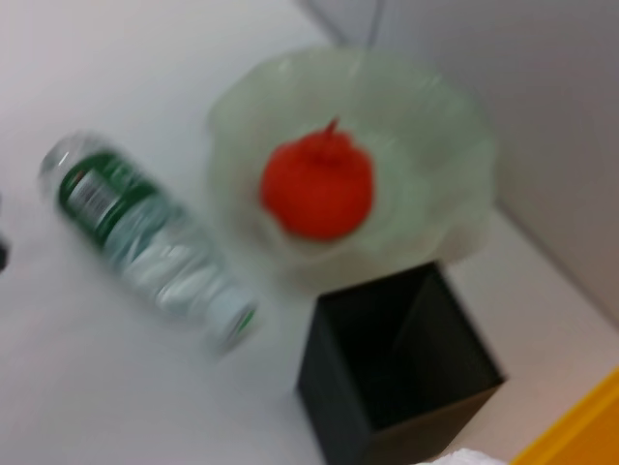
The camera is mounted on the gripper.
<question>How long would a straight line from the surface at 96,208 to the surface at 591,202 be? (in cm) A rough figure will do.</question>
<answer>Straight line: 34 cm.</answer>
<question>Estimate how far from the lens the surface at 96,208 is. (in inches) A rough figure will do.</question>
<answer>The camera is 15 in from the surface at 96,208.</answer>
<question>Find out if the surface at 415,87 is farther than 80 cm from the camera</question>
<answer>No.</answer>
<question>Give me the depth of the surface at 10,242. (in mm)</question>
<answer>I'd estimate 423 mm.</answer>
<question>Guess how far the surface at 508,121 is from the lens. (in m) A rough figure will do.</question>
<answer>Around 0.45 m.</answer>
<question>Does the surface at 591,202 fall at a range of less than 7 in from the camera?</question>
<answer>No.</answer>
